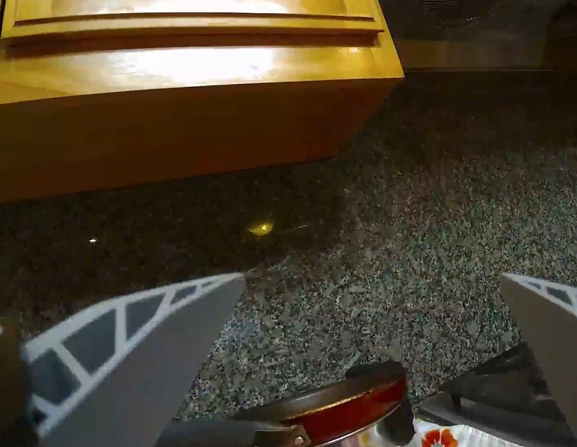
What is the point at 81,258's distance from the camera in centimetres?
60.3

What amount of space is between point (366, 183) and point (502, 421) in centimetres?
44.5

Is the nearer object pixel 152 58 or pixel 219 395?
pixel 152 58

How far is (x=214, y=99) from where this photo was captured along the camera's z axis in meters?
0.438

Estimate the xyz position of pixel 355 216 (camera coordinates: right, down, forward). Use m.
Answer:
(0.119, -0.008, 0.714)

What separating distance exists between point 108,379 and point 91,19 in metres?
0.402

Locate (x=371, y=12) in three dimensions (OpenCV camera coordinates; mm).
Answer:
(96, -261, 452)

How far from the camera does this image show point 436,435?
47.8 centimetres

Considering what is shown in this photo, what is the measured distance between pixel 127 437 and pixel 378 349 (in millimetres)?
640

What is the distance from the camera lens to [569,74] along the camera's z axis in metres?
0.958

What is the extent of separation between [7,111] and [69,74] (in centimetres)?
6.9

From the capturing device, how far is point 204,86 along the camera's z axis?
406 millimetres

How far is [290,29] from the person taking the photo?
1.396ft

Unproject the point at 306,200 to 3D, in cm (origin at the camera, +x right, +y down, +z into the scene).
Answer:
(2.8, -3.6, 69.9)

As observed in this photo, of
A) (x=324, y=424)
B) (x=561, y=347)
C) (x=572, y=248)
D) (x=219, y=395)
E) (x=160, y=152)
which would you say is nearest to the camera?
(x=561, y=347)

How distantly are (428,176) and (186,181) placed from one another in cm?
46.3

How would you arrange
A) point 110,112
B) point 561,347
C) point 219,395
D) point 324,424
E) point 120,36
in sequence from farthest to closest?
point 219,395 → point 110,112 → point 120,36 → point 324,424 → point 561,347

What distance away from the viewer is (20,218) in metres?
0.594

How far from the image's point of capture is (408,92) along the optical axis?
31.54 inches

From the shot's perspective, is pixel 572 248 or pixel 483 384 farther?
pixel 572 248

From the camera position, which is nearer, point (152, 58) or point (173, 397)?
point (173, 397)

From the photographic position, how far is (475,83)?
0.855 meters

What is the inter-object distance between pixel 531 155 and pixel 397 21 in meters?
0.484
